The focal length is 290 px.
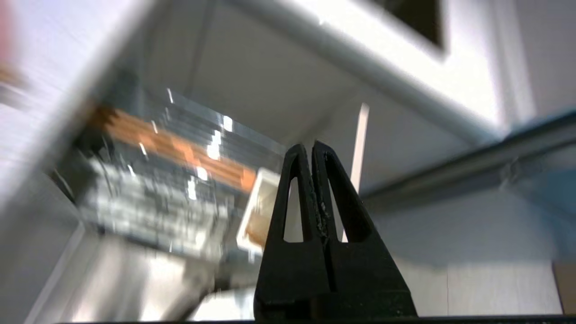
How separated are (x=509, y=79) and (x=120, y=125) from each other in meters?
0.790

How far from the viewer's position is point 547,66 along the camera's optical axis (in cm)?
54.5

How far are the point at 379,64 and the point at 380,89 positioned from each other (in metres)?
0.080

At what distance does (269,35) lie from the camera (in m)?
0.527

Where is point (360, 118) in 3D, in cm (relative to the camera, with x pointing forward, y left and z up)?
(52.4, -13.4, 8.9)

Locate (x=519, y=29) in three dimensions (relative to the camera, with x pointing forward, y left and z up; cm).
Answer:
(62.4, -51.0, 30.1)

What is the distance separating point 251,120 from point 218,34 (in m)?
0.262

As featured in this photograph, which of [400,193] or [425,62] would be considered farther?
[400,193]

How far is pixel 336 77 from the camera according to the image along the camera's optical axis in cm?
58.0

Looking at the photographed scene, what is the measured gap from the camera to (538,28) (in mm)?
587

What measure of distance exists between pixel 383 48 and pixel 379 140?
0.262 metres

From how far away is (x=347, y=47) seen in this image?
1.622 ft

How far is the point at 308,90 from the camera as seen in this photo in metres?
0.630

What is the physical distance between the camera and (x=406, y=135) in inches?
26.97

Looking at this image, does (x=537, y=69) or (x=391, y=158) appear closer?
(x=537, y=69)

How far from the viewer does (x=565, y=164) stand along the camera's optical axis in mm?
530

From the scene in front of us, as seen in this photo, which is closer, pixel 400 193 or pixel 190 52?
pixel 190 52

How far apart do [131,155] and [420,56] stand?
0.606m

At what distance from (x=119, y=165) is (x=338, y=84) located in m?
0.479

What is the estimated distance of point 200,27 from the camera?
1.784 ft

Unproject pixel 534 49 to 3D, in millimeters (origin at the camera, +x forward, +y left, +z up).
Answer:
(579, -503, 240)
